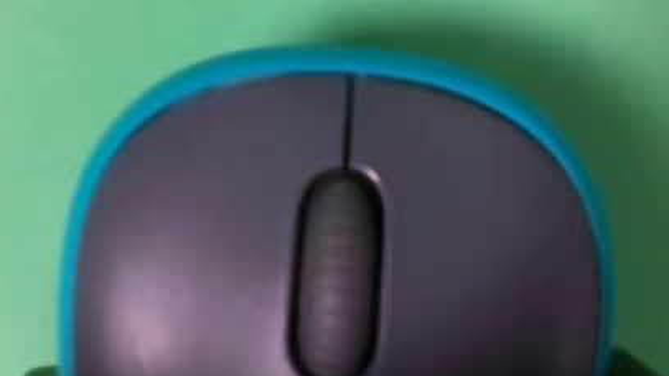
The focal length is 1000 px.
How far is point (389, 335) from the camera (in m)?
0.099
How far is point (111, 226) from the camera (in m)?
0.103
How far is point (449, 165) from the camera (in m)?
0.102
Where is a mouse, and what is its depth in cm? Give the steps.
Position in the image: (335, 307)
Opposite edges: (61, 313), (610, 313)
Apparent size = 610 - 61 = 549 px
Real size ≈ 5.7 cm
Depth = focal length · real size / apparent size = 1000 · 5.7 / 549 = 10.4 cm
